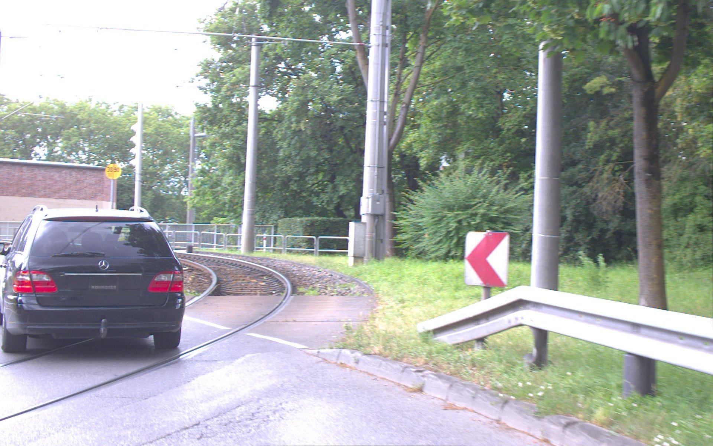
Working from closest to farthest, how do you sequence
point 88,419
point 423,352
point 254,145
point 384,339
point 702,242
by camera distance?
point 88,419 → point 423,352 → point 384,339 → point 702,242 → point 254,145

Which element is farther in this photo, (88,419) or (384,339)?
(384,339)

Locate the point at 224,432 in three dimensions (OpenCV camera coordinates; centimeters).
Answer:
(-87, 143, 853)

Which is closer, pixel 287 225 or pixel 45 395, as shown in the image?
pixel 45 395

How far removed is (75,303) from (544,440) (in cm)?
519

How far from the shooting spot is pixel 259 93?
48.9 m

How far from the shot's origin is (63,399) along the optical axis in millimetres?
9776

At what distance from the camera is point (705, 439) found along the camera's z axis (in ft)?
22.0

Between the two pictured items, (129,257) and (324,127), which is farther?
(324,127)

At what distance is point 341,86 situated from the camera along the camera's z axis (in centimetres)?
4998

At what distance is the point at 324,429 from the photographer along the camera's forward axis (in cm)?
862

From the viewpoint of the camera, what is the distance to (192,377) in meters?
11.1

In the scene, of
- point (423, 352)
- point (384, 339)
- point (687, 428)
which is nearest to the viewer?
point (687, 428)

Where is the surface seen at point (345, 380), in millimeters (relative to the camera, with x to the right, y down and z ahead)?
(-74, 1380, 10930)

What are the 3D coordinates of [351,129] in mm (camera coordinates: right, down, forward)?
(-113, -3607, 51801)

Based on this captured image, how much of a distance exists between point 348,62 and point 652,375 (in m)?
42.3

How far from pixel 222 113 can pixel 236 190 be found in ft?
11.4

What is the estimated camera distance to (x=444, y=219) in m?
30.9

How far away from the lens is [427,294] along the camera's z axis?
20.3m

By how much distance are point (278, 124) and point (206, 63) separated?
3840mm

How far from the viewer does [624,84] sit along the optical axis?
38215 millimetres

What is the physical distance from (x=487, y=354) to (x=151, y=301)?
3.15m

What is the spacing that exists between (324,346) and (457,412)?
13.8ft
